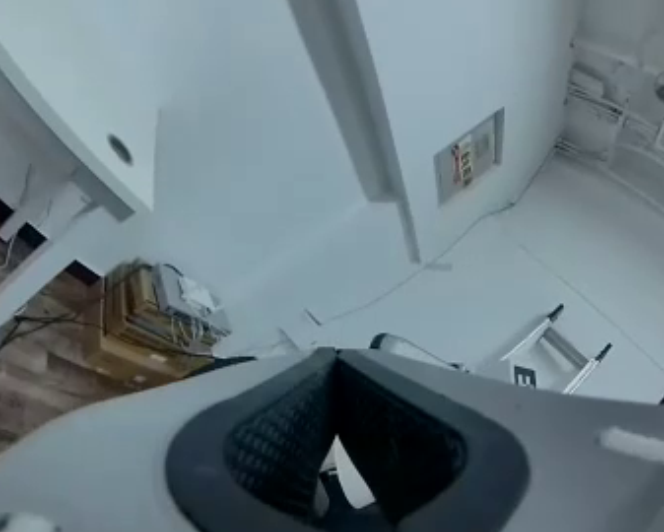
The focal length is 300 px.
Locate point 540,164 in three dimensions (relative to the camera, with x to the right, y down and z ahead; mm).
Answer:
(1669, -741, 1988)

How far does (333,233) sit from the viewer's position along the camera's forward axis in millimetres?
1540

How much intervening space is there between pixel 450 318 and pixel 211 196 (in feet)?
5.060

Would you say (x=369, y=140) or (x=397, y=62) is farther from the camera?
(x=369, y=140)

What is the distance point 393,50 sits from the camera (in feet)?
2.783

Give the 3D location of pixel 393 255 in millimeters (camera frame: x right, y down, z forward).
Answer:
(392, -64, 1903)

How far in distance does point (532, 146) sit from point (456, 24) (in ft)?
4.303

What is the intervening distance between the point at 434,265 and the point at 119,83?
77.45 inches

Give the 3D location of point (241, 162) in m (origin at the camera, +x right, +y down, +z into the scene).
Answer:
(-0.343, -0.381, 1.041)

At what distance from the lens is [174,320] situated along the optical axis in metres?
1.073

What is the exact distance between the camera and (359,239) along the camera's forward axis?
165.2 centimetres

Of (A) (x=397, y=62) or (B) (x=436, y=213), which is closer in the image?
(A) (x=397, y=62)

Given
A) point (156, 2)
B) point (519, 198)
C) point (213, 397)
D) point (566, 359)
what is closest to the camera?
point (213, 397)

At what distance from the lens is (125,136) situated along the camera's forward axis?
0.453m

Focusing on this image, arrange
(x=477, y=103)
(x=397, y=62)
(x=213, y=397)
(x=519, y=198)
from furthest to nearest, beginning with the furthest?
(x=519, y=198) → (x=477, y=103) → (x=397, y=62) → (x=213, y=397)

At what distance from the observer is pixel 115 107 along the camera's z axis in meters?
0.457

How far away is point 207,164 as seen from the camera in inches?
38.74

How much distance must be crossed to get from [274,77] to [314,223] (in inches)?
28.67

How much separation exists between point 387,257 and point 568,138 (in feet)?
5.854

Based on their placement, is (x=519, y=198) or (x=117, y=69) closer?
(x=117, y=69)

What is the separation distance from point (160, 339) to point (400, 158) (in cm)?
124.8

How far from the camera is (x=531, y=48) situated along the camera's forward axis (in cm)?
113.3

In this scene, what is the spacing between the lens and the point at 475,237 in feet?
6.639
